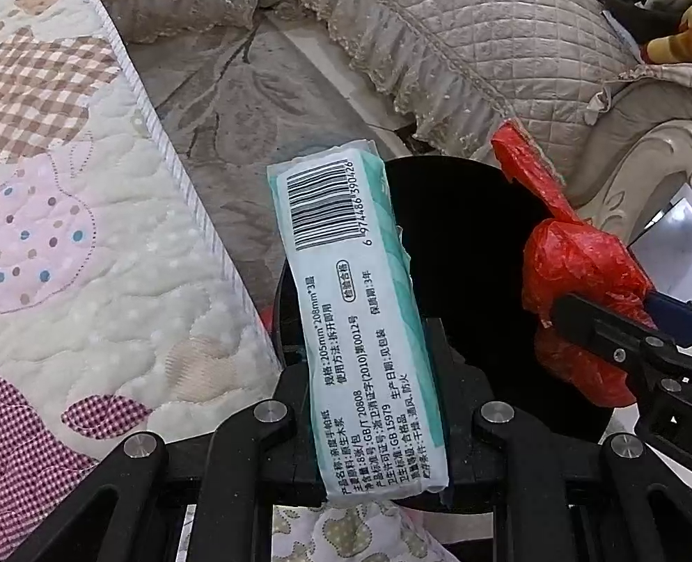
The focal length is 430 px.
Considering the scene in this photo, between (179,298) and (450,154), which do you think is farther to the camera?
(450,154)

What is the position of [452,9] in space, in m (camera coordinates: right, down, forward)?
(0.168, -0.438, 0.579)

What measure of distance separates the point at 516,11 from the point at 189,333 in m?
0.63

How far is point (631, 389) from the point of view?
0.388 ft

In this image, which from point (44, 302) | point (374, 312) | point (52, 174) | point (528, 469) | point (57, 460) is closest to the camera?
point (528, 469)

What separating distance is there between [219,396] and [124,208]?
0.10 m

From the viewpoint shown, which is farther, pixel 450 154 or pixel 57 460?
pixel 450 154

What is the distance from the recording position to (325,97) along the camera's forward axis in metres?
0.88

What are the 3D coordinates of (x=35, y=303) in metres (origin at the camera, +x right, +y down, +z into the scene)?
(-0.141, 0.015, 0.157)

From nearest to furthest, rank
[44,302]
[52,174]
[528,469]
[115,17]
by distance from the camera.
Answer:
[528,469] < [44,302] < [52,174] < [115,17]

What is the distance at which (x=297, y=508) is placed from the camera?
0.480ft

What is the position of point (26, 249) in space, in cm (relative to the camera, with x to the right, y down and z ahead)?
(-15.5, -1.0, 16.5)

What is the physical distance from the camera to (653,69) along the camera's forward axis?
38.2 cm

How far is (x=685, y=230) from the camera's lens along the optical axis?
702 mm

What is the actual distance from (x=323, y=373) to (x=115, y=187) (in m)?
0.16

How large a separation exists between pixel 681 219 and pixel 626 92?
44.7 centimetres

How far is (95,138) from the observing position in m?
0.19

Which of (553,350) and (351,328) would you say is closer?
(351,328)

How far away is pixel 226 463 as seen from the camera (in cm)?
6.9

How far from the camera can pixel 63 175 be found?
182mm

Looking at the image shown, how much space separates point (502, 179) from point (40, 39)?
13.34 inches

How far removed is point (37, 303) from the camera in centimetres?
15.8

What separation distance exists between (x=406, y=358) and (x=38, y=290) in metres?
0.17
